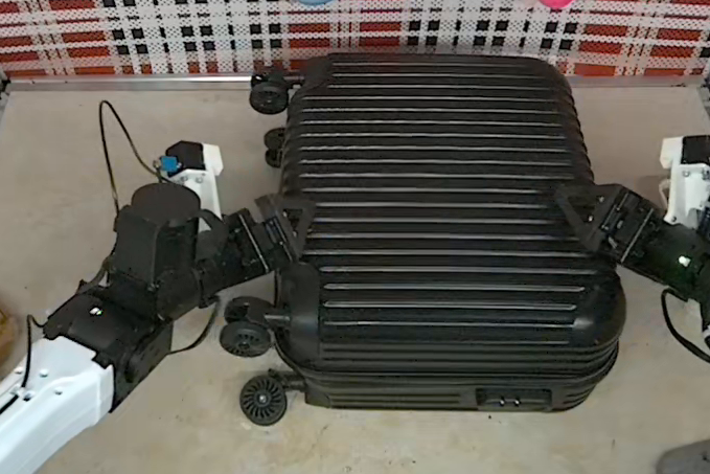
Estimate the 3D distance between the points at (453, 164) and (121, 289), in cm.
40.2
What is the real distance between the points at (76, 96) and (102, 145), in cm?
71.6
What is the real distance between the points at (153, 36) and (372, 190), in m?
0.560
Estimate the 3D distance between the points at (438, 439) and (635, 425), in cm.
22.9
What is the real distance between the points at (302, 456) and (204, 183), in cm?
34.6
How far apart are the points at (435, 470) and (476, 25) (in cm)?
68.6
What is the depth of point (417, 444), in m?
0.870
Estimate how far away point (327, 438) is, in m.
0.877
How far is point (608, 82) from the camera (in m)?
1.269
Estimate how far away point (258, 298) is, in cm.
78.5
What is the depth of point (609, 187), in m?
0.731
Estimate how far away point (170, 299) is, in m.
0.651
